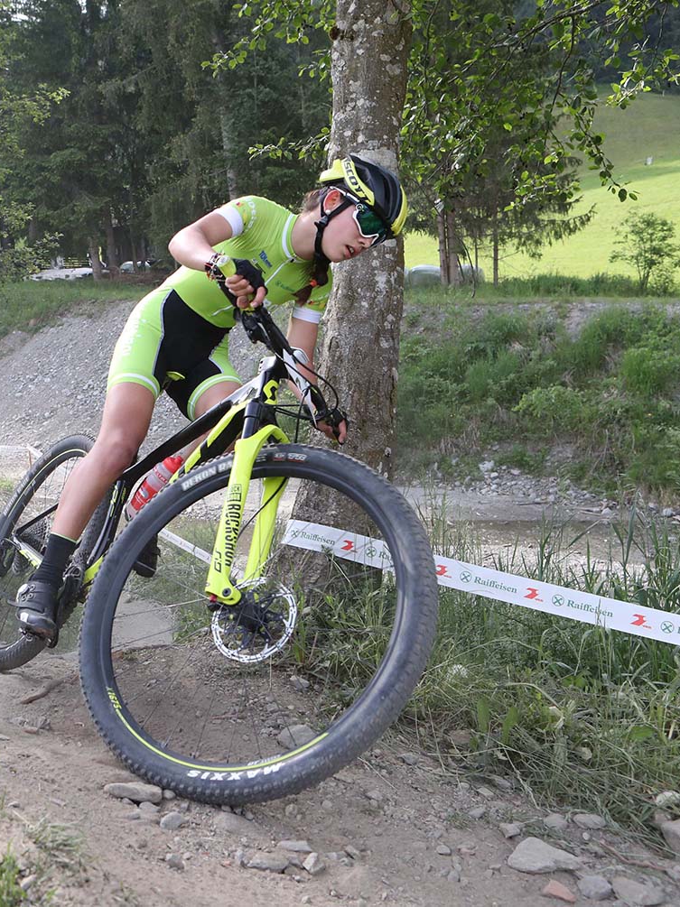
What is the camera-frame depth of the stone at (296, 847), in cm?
227.9
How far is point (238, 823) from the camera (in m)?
2.328
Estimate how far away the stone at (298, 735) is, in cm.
283.8
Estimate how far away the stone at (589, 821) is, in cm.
249.4
